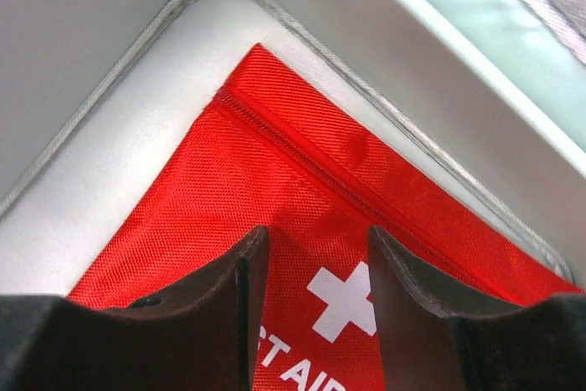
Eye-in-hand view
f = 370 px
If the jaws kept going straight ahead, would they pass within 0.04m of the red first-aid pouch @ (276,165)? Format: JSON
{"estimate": true}
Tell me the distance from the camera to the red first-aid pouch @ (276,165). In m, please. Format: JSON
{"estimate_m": 0.151}
